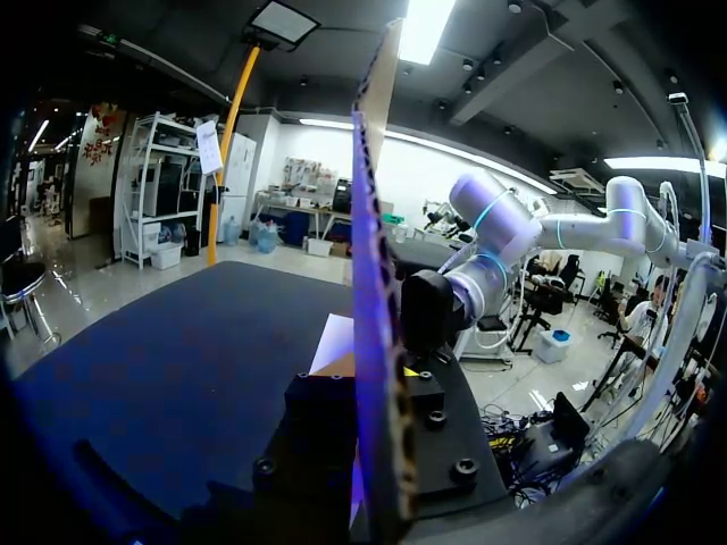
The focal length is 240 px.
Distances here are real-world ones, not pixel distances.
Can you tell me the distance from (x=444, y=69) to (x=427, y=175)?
2.315 meters

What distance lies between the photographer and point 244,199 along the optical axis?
13.429 feet

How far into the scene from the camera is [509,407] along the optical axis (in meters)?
1.209

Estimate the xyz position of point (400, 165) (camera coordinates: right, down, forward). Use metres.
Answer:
(0.706, -2.056, 4.539)

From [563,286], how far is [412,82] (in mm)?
3736

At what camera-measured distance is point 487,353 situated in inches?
66.13

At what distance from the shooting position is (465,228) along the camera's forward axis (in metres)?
1.411

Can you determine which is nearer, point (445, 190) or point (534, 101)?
point (534, 101)

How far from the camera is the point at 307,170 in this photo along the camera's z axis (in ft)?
15.126

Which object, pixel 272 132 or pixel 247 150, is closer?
pixel 247 150

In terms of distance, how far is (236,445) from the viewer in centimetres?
17.2

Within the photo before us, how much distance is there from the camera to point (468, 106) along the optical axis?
9.468ft

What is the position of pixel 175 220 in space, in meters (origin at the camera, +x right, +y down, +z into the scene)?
(-2.622, -0.629, 2.504)

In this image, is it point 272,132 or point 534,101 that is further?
point 272,132

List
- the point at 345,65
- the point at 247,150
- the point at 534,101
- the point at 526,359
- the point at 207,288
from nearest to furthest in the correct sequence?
the point at 207,288
the point at 526,359
the point at 534,101
the point at 345,65
the point at 247,150

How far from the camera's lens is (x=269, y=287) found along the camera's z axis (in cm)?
58.9

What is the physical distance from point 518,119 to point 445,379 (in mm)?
4815

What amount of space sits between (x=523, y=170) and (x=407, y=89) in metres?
2.954

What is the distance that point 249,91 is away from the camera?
3.247 meters

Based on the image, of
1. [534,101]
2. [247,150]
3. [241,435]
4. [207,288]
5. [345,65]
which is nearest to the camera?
[241,435]

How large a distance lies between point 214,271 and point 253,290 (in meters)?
0.171

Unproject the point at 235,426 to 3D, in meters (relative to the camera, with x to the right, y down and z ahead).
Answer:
(-0.146, 0.180, 0.196)

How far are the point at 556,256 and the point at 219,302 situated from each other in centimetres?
544.1
